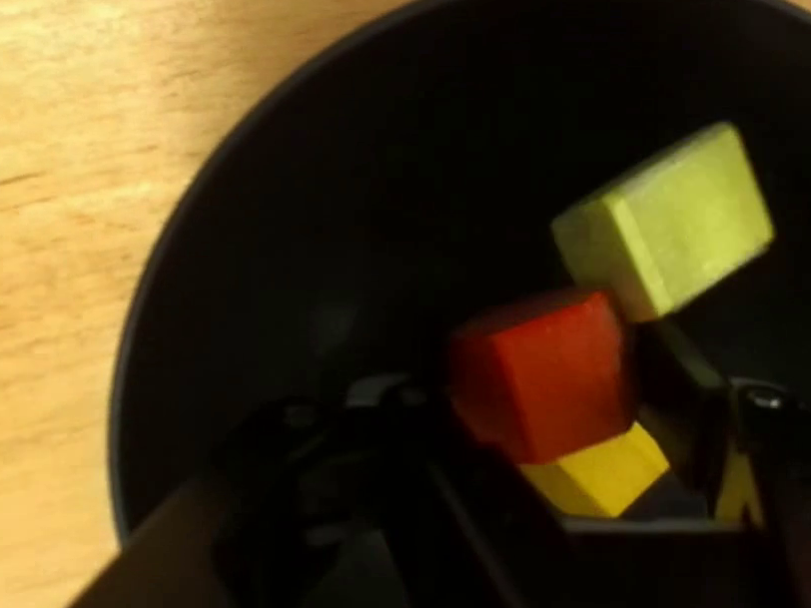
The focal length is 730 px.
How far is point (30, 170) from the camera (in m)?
0.177
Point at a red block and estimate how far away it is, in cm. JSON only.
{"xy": [540, 375], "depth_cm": 14.9}
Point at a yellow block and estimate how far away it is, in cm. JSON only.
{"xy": [602, 475], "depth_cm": 18.3}
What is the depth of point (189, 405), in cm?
14.3
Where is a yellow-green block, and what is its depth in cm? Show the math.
Location: (669, 229)
Edge pixels: (582, 284), (754, 177)
Span in the image = √((754 − 582)² + (284 − 177)²) = 203 px
Physical span ≈ 4.2 cm
Depth = focal length × physical span ÷ span in the image = 730 × 4.2 ÷ 203 = 15.1 cm
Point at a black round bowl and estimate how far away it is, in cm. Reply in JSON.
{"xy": [376, 196], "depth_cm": 17.2}
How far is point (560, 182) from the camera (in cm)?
17.9
